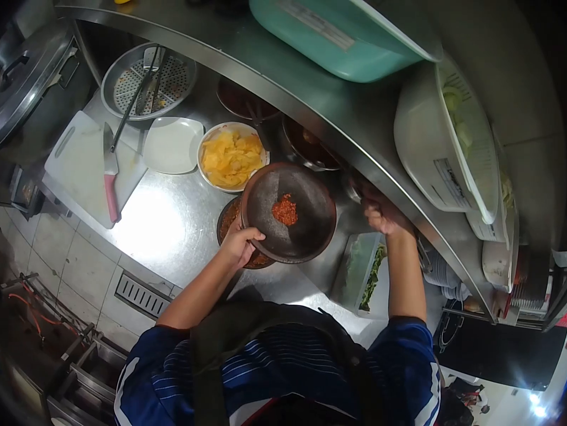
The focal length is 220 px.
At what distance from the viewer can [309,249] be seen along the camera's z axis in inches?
16.81

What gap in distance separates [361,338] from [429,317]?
1.674 ft

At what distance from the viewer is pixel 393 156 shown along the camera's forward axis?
0.23m

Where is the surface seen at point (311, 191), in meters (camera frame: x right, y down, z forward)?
(0.060, -0.047, 0.467)

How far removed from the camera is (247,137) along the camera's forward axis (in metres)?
0.51

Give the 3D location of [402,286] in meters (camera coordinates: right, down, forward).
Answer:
(0.226, 0.137, 0.351)

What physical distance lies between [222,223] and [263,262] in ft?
0.45

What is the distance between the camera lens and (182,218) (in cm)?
47.9

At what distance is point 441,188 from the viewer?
0.633ft

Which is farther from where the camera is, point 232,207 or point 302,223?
point 232,207

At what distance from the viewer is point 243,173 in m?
0.51

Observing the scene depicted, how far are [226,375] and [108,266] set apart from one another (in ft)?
5.04

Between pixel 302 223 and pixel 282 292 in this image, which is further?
pixel 282 292

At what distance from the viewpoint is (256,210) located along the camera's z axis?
16.30 inches

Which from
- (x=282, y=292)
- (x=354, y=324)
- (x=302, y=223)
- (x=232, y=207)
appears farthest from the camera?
(x=354, y=324)

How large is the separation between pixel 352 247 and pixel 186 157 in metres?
0.52

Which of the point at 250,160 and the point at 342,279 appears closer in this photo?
the point at 250,160

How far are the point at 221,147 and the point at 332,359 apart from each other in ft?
1.50

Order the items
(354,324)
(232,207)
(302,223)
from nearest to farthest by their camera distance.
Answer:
(302,223) < (232,207) < (354,324)

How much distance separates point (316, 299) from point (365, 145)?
49.5 centimetres

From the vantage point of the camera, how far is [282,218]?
43.3 centimetres

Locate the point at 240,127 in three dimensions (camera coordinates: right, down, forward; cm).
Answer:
(-10.6, -21.3, 50.8)

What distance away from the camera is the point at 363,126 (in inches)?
8.64
